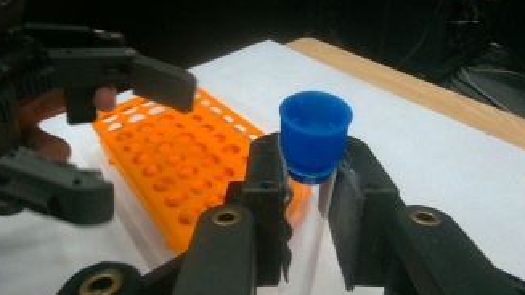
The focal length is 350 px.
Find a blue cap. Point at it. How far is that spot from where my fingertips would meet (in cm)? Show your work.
Where the fingertips would meet: at (297, 172), depth ~ 11.2 cm
Blue cap: at (315, 111), depth ~ 7.6 cm
Forward = object depth - fingertip depth = 7.6 - 11.2 = -3.6 cm
Right of the fingertips ~ 0.1 cm
Down from the fingertips ~ -1.6 cm
Straight-line distance = sqrt(forward**2 + right**2 + down**2) = sqrt((-3.6)**2 + 0.1**2 + (-1.6)**2) = 3.9 cm
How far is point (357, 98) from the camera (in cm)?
46.9
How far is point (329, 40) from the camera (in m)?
1.596
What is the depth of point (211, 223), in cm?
6.8
